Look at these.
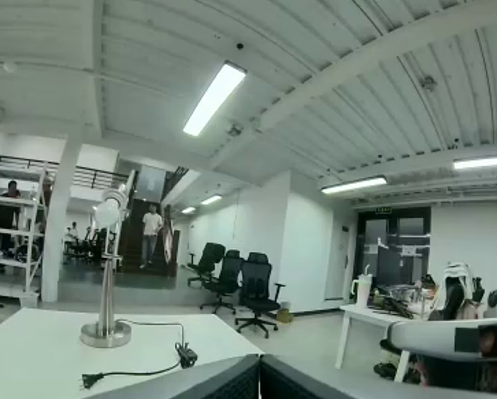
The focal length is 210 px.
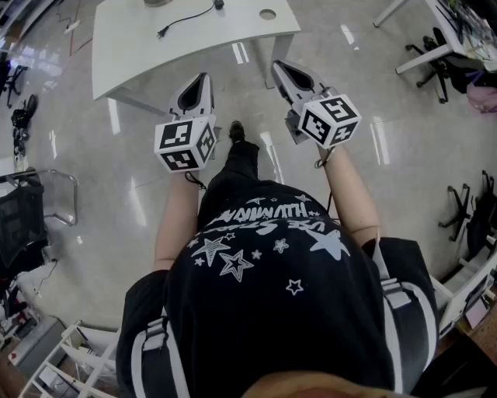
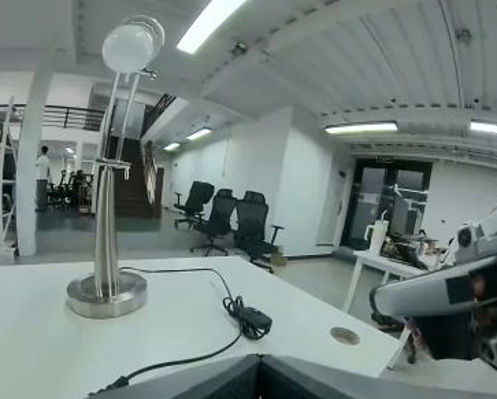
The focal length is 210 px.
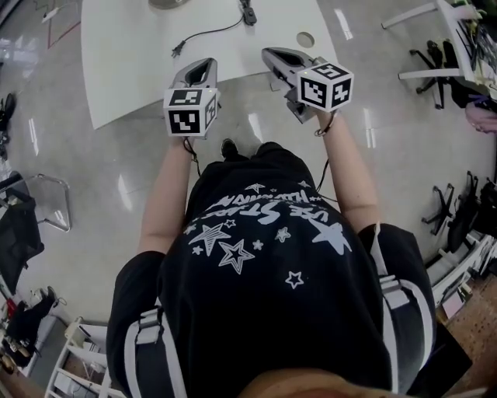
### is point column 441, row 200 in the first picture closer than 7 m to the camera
yep

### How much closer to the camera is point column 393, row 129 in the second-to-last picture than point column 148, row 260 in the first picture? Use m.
1.96

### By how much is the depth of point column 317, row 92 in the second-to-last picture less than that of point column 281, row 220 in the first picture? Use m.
0.64

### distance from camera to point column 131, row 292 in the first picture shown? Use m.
3.04

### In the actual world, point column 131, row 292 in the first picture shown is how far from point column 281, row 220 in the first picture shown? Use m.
3.00

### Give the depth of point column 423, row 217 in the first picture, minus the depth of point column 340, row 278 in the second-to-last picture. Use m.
0.62

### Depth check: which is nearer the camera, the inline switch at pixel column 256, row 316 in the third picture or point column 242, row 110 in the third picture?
inline switch at pixel column 256, row 316 in the third picture

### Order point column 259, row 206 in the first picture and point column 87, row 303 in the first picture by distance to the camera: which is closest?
point column 87, row 303 in the first picture

